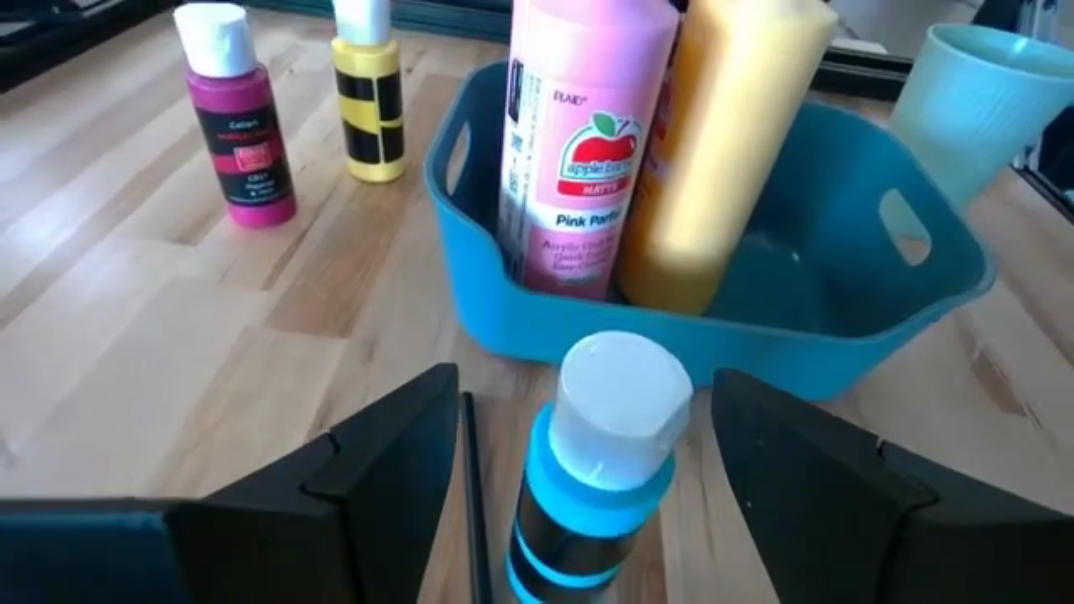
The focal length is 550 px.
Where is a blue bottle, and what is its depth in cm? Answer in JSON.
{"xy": [598, 470], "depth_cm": 10.4}
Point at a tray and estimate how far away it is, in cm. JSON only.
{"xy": [873, 319], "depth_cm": 23.6}
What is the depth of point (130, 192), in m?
0.288
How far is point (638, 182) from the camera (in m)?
0.234
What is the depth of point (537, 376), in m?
0.231
